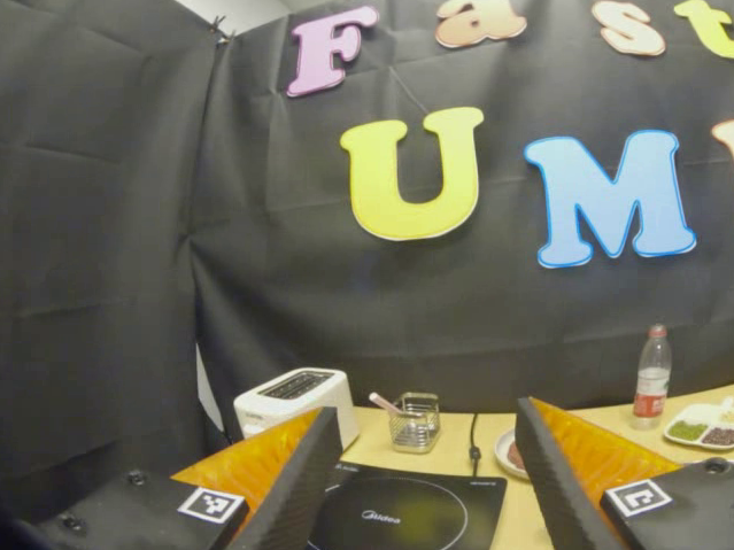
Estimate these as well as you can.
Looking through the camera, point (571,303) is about 68.7 cm away.
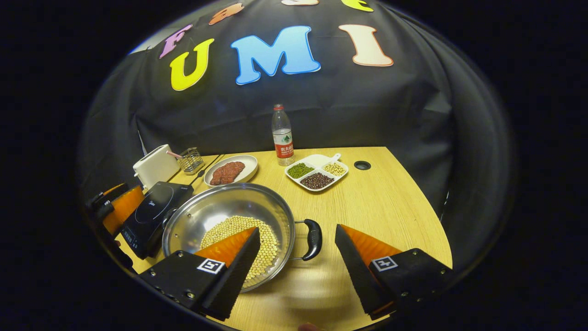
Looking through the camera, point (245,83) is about 49.1 cm away.
